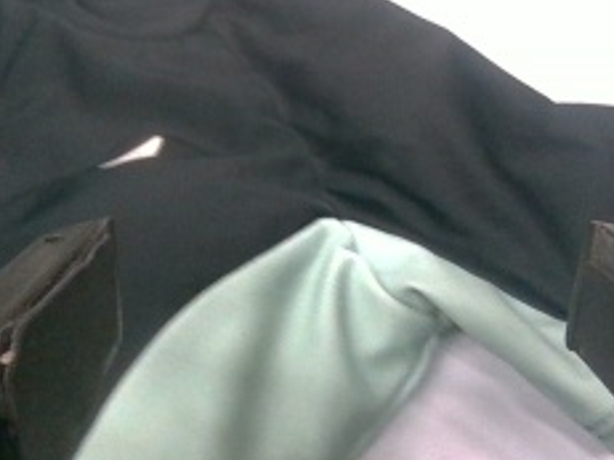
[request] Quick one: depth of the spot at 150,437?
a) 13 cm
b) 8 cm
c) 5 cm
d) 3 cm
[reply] a)
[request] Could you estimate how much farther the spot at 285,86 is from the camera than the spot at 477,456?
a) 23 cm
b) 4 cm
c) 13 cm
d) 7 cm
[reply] d)
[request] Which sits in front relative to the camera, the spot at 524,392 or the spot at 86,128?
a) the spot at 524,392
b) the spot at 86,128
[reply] a)
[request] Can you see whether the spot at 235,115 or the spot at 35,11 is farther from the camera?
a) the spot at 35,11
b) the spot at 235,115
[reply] a)
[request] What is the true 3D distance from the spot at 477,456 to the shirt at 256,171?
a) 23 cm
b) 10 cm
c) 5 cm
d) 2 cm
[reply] b)
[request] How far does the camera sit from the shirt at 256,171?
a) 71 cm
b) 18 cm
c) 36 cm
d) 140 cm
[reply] b)
